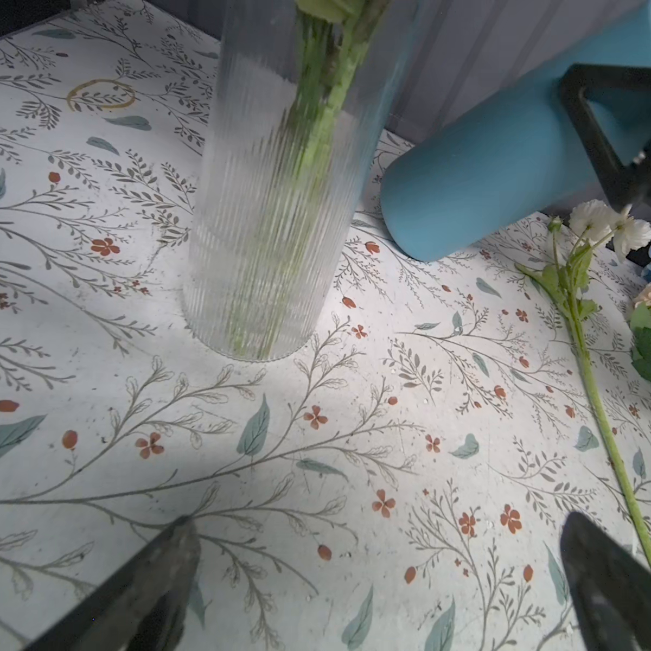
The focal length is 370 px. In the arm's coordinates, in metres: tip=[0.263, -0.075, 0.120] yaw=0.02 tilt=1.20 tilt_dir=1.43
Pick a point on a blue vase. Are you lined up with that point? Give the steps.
Blue vase: pixel (505, 161)
Going straight down, the gripper lands at: (281, 590)
Offset right in the image ~ 0.099 m
Offset up in the image ~ 0.237 m
Image right, in the arm's axes = (cos(yaw), sin(yaw)) = (cos(0.02), sin(0.02)) = (1.000, 0.020)
Image up, in the arm's axes = (-sin(yaw), cos(yaw)) = (-0.020, 1.000)
Move = offset right * image right + offset up * image up = 0.099 * (1.000, 0.020) + 0.237 * (-0.020, 1.000) = (0.094, 0.239) m
Goal = tip + move = (0.263, -0.075) + (0.094, 0.239) = (0.357, 0.164) m
Distance to move = sqrt(0.094**2 + 0.239**2) = 0.257 m
Lined up (within 0.02 m)? 0.257 >= 0.02, so no
